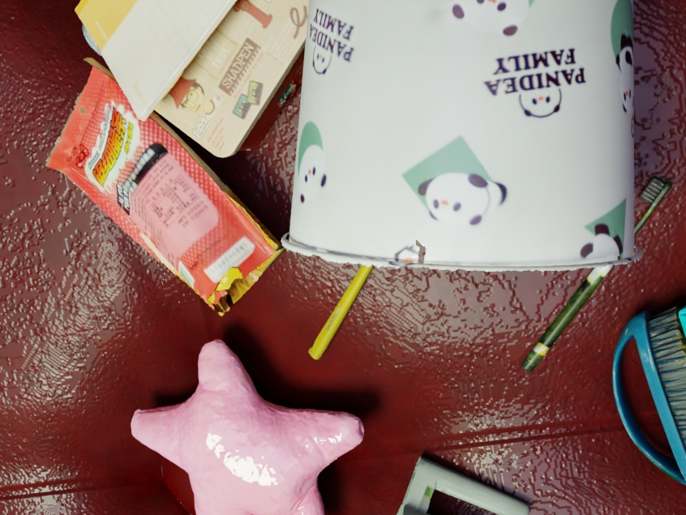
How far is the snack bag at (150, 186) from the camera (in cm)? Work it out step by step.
Edges: (72, 110), (263, 274)
Actual span ≈ 20.5 cm
Span in the image = sqrt((263 - 72)^2 + (274 - 110)^2) = 252 px
Focal length ≈ 740 px
Depth = focal length * actual span / span in the image = 740 * 20.5 / 252 = 60.2 cm
